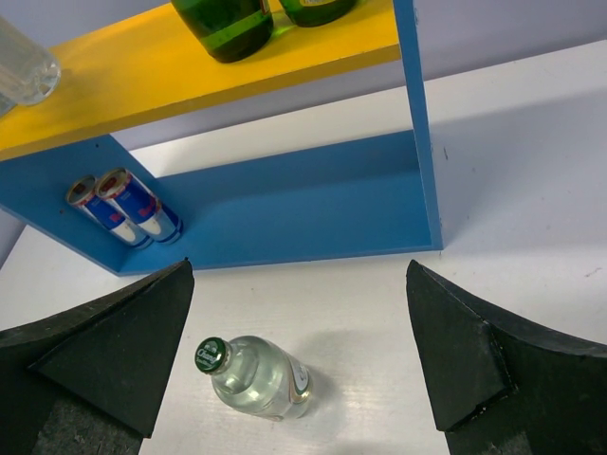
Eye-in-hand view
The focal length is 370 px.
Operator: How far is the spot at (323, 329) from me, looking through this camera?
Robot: 44.5 centimeters.
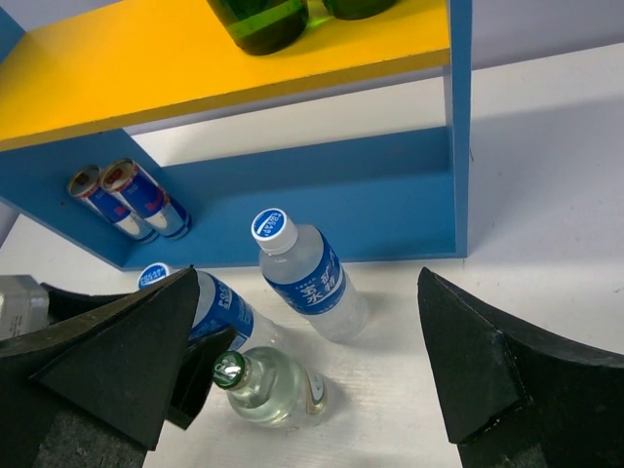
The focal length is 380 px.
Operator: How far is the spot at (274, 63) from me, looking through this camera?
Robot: 26.8 centimeters.
